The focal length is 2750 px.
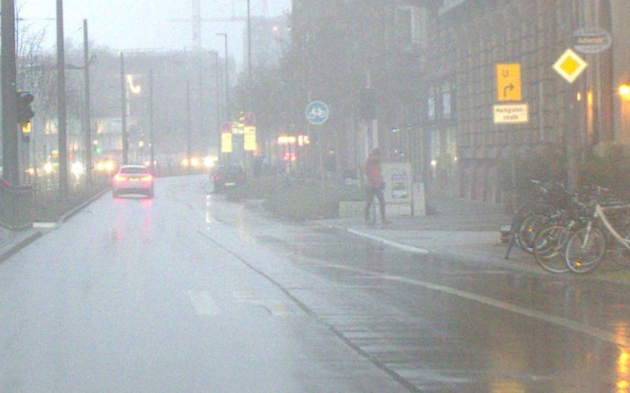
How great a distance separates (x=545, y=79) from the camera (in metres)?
45.8

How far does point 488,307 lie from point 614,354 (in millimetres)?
2268

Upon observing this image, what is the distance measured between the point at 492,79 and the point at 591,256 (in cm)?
378

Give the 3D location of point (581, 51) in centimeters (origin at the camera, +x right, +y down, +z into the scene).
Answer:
(426, -230, 4424)

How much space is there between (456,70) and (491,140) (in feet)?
4.30

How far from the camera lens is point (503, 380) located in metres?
46.1

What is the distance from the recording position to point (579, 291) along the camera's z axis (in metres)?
44.4

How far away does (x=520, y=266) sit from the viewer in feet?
146

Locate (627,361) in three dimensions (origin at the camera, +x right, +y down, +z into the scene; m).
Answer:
(4.98, 2.62, 44.24)

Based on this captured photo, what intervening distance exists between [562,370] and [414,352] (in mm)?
2953

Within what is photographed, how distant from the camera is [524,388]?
46.2 metres

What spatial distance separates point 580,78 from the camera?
44.3 meters

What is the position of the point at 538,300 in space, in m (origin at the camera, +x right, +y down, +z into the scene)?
(3.70, 1.72, 46.09)

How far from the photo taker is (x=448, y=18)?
46.1m

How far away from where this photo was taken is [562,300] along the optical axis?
44387 millimetres

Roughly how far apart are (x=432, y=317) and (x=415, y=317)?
290 millimetres

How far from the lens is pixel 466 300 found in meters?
46.1

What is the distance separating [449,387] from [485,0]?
21.5 ft
